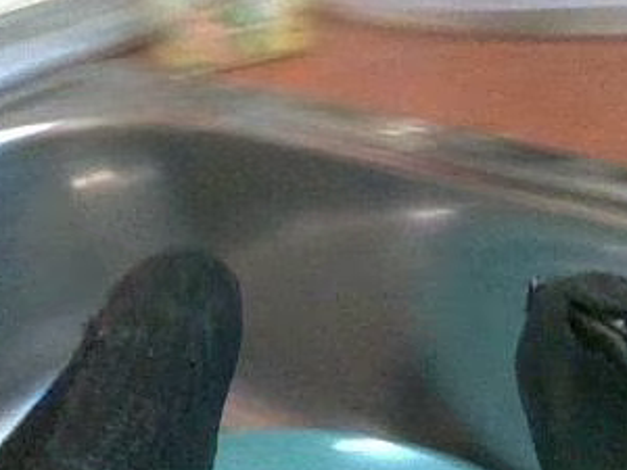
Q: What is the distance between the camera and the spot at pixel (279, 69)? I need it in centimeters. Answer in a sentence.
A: It's roughly 42.6 cm from the lens.
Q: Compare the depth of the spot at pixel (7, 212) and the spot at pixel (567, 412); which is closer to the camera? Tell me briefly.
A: The spot at pixel (567, 412).
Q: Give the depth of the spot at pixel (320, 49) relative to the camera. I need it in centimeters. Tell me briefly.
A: Estimated at 44.7 cm.
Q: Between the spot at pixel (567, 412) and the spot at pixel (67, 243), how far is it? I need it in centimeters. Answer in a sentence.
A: I'd say 33.1 cm.
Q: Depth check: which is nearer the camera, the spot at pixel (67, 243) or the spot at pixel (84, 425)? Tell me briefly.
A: Going with the spot at pixel (84, 425).
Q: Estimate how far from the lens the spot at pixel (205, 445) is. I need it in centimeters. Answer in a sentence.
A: The spot at pixel (205, 445) sits about 8.1 cm away.
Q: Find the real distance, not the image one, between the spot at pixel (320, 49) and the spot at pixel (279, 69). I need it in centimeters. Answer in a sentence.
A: It's about 3.3 cm.
